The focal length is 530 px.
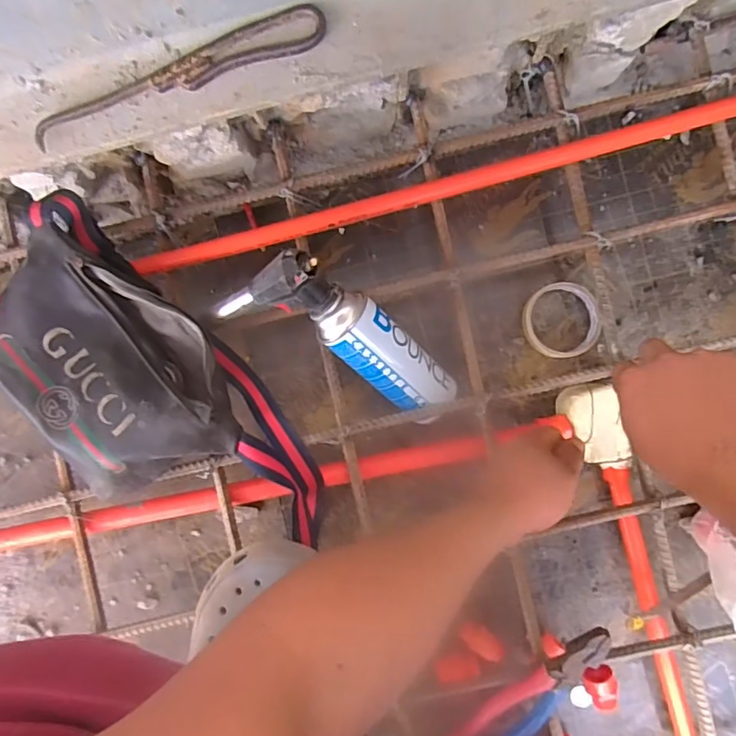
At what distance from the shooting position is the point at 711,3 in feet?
1.857

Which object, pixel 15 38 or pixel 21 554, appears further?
pixel 21 554

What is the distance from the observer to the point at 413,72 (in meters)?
0.577

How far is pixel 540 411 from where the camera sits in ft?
2.120

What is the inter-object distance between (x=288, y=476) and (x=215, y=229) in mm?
330

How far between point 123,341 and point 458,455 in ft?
1.318

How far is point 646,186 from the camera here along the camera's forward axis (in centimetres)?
63.2

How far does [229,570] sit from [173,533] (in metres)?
0.150

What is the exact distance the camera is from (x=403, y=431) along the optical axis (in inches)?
26.07

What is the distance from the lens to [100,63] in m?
0.462

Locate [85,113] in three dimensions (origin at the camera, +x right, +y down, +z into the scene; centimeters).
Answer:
(-24.8, -22.4, 45.8)

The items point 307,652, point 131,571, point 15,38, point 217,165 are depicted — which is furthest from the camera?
point 131,571

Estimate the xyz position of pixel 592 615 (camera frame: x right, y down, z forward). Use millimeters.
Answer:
(266, 293, 644)

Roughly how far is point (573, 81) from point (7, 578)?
36.80 inches

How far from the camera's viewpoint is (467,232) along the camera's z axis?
2.151ft

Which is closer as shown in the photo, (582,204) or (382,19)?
(382,19)

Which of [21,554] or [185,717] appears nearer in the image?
[185,717]

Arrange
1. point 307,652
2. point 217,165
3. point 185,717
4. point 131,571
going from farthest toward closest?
point 131,571
point 217,165
point 307,652
point 185,717

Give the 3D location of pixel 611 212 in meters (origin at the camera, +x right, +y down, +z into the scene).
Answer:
(0.291, -0.187, 0.634)

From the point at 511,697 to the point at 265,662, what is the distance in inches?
16.88

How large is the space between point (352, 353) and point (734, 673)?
58.5cm

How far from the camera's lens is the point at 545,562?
2.119 feet

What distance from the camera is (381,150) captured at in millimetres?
677
